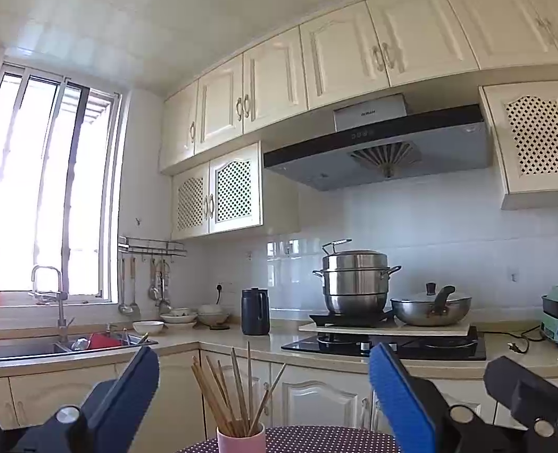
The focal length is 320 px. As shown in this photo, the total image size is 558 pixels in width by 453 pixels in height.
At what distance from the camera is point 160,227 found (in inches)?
75.86

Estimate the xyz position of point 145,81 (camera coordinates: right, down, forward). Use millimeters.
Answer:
(-871, -997, 1857)

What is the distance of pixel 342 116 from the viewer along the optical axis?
128.7 cm

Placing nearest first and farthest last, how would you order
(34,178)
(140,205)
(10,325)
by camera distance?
(10,325)
(34,178)
(140,205)

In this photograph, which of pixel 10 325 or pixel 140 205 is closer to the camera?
pixel 10 325

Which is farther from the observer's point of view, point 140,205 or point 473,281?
point 140,205

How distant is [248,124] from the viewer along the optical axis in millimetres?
1525

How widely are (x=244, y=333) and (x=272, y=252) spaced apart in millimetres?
547

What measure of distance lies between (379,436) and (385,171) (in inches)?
41.04

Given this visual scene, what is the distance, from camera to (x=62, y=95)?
1.508m

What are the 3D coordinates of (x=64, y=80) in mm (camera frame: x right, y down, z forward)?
(-1298, -956, 1510)

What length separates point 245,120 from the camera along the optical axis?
5.064 feet

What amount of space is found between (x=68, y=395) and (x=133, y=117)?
1.674m

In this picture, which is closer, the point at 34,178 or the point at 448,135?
the point at 448,135

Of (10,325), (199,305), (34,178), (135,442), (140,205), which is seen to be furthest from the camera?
(199,305)

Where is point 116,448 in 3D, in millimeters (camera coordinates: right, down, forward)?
(-48, 65, 69)

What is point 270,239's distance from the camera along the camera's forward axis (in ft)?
6.285

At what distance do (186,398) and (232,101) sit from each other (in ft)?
4.887

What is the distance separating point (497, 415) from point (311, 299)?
1.177 meters

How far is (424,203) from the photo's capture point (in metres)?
1.407

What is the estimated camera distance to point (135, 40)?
4.720 ft

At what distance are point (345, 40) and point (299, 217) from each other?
98.9cm

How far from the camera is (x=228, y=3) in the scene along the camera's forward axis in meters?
1.295
